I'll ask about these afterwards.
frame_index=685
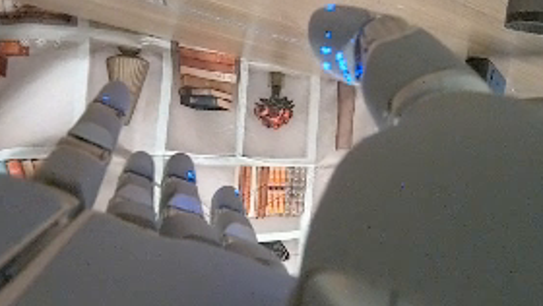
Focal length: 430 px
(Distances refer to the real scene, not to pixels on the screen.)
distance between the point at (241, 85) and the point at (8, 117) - 43.3 cm.
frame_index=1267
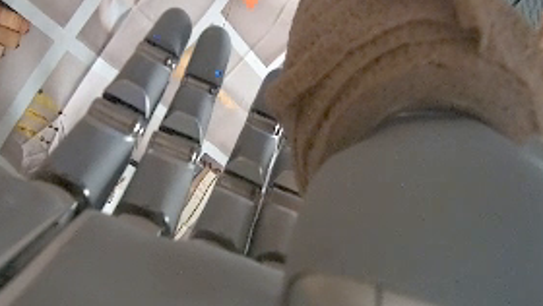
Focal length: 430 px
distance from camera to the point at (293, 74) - 9.1 cm.
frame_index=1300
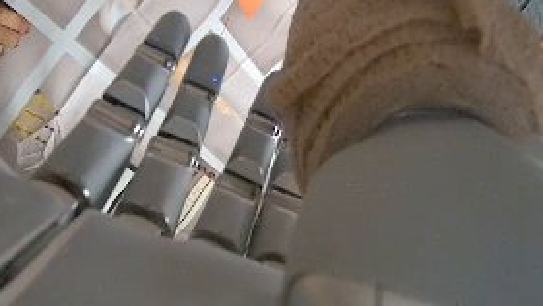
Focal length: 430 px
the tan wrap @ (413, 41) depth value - 7.9 cm.
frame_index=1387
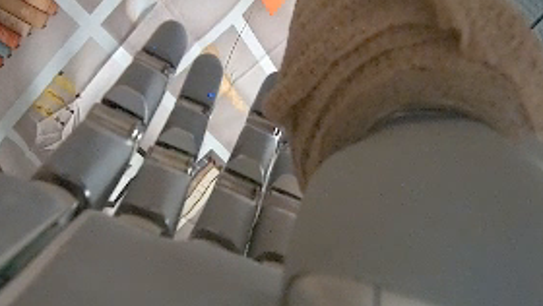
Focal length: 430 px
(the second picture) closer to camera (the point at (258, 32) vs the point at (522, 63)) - The point at (522, 63).
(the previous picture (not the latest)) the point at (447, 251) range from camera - 5.8 cm.
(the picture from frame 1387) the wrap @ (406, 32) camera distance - 8.1 cm.
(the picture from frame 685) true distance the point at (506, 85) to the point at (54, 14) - 75.8 cm.
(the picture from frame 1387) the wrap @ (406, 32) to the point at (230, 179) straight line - 6.9 cm.
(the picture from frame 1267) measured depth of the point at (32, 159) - 58.3 cm.
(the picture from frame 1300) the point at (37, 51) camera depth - 52.9 cm.
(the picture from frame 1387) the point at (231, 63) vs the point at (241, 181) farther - The point at (231, 63).
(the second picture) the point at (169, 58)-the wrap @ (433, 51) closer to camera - The wrap @ (433, 51).
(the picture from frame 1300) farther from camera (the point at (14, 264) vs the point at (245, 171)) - The point at (245, 171).
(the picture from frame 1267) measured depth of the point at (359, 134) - 8.2 cm.
